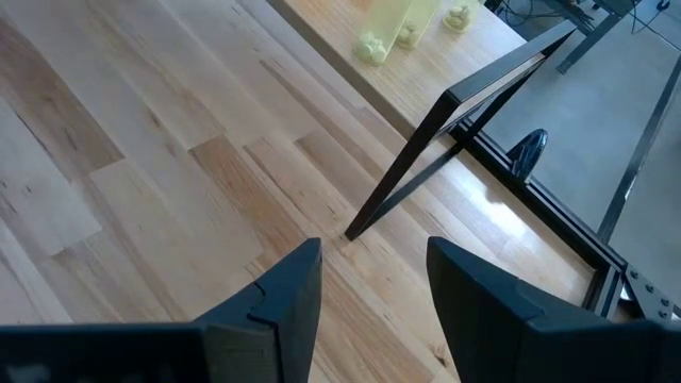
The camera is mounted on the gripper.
For this image, is the spot at (608, 183) less than 1400 millimetres away from the camera? nope
Let me know the depth of the spot at (187, 105). In mm, please. No need to be exact. Answer in a sentence. The depth is 336 millimetres.
Which one is farther, camera-wise: the spot at (486, 44) or the spot at (435, 187)? Tell me briefly. Probably the spot at (435, 187).
depth of the spot at (115, 273)
In mm, please. No need to be exact. Answer in a sentence. It's roughly 243 millimetres from the lens.
Is the spot at (598, 101) in front of the spot at (123, 270), as seen from the camera? nope
Can you estimate how far the spot at (435, 187) is from the spot at (123, 270) in mm? No need to be exact. Tell me briefly. Roughly 302 millimetres in a straight line.
